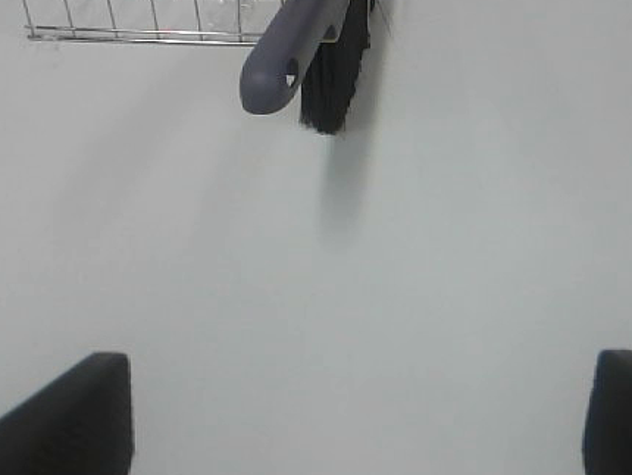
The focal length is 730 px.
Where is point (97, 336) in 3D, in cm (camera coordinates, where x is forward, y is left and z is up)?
(43.2, 12.4, -5.6)

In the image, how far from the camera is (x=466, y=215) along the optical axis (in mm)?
488

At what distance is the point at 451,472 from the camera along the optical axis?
0.370 metres

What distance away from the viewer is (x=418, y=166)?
0.522 metres

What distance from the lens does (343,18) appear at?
0.520m

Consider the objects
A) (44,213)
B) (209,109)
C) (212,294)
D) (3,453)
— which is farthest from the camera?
(209,109)

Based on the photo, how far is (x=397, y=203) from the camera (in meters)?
0.497

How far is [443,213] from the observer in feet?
1.607

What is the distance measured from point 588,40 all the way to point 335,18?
0.256 meters

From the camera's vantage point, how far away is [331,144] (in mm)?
541

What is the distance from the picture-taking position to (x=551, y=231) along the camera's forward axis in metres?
0.476

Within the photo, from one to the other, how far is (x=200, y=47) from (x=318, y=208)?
219 millimetres

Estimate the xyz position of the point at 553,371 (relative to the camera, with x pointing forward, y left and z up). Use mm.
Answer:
(406, -132, -74)

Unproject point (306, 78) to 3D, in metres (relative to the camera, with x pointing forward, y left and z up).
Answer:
(0.526, 0.007, 0.114)

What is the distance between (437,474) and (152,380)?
0.526 ft

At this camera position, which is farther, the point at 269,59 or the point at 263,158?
the point at 263,158

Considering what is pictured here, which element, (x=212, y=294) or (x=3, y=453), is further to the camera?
(x=212, y=294)

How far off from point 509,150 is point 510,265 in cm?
11.2

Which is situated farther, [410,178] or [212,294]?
[410,178]

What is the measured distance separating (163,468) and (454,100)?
1.146 ft

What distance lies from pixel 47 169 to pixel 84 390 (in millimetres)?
458

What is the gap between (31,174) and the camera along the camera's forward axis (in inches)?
20.73

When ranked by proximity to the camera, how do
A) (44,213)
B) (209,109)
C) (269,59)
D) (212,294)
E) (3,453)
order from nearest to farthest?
(3,453), (269,59), (212,294), (44,213), (209,109)
